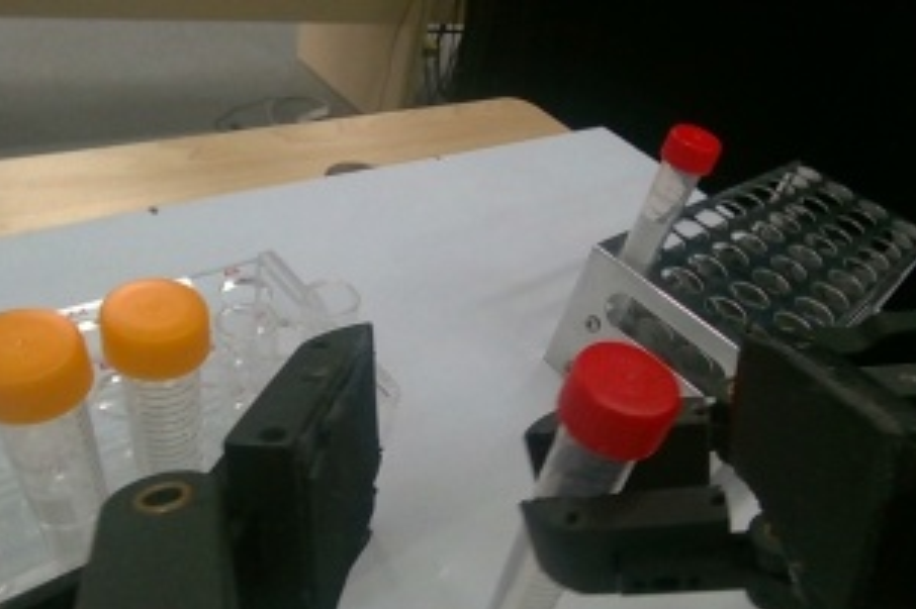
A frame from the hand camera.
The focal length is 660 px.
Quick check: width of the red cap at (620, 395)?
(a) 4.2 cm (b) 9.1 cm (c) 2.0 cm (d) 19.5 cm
(c) 2.0 cm
